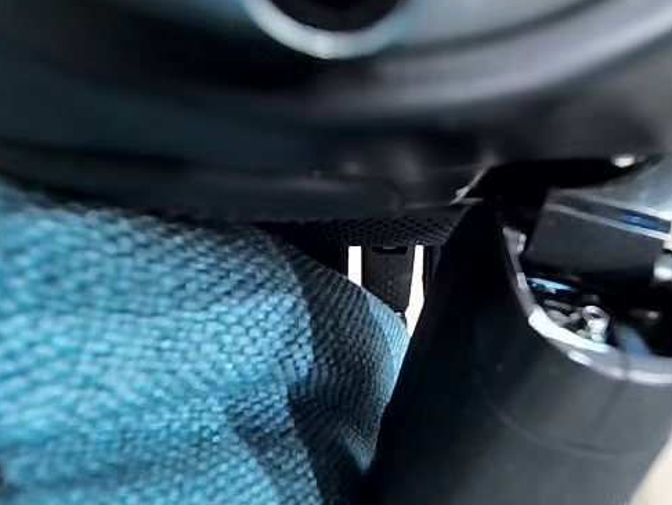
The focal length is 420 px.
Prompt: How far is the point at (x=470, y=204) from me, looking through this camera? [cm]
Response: About 7 centimetres

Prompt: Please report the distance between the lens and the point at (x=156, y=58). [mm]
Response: About 50 millimetres

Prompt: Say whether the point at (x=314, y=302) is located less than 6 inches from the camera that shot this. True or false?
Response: True

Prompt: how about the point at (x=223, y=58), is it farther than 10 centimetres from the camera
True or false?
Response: False

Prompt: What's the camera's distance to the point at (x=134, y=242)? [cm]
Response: About 6 centimetres

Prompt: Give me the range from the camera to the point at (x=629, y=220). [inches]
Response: About 2 inches

